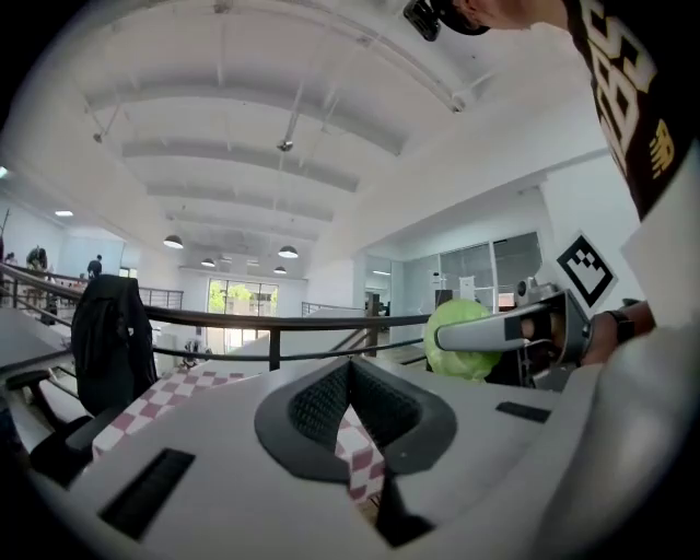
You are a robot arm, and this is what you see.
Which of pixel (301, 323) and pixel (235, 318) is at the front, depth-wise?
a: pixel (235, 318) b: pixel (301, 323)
a

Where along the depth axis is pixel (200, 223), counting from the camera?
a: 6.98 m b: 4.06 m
b

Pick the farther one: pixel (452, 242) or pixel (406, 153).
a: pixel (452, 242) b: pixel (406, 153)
a

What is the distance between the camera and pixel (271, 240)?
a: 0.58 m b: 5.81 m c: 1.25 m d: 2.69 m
b

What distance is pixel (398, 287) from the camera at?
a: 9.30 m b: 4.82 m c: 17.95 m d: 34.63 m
b

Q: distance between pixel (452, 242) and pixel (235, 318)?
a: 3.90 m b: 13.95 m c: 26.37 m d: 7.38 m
a

